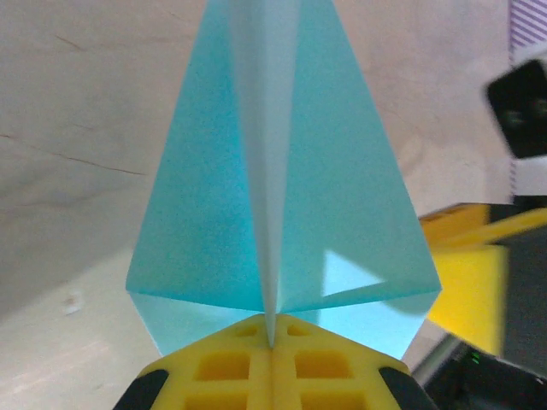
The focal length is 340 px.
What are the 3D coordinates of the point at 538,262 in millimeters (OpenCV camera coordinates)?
(81, 17, 100)

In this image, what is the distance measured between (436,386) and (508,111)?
29.2cm

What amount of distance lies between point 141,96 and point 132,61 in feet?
0.04

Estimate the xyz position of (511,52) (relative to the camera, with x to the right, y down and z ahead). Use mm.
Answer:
(362, -229, 494)

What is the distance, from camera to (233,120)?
91 mm

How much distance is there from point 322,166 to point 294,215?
0.050 feet

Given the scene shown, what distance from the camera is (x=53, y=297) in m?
0.12

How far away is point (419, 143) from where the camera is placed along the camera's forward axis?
30.3 centimetres

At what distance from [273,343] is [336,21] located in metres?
0.09

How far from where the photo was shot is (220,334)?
0.255 ft

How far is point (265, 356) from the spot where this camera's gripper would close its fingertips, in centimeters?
2.5

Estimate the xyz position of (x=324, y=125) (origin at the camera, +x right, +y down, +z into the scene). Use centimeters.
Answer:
(1.5, -2.2, 9.1)

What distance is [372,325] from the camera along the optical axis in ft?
0.31

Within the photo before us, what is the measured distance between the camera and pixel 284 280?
88 mm

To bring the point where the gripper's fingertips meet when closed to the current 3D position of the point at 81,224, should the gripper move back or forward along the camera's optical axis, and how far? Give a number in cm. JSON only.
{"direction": "forward", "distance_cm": 3.2}

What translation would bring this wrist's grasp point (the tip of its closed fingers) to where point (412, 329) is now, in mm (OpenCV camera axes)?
(42, 1, 6)

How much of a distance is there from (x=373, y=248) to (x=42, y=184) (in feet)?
0.37

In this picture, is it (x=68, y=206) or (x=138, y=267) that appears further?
(x=68, y=206)

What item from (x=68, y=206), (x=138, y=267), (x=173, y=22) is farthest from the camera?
(x=173, y=22)

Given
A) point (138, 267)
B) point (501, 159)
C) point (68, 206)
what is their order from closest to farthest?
point (138, 267)
point (68, 206)
point (501, 159)

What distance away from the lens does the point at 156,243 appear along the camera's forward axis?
0.292ft

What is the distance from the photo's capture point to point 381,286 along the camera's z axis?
0.295 feet

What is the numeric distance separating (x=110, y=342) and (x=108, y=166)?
70 mm

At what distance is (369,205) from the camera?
91mm

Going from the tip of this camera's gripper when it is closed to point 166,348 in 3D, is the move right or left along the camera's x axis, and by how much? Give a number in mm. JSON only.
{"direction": "left", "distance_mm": 34}

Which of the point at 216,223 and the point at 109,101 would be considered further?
the point at 109,101

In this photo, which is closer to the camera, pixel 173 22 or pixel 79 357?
pixel 79 357
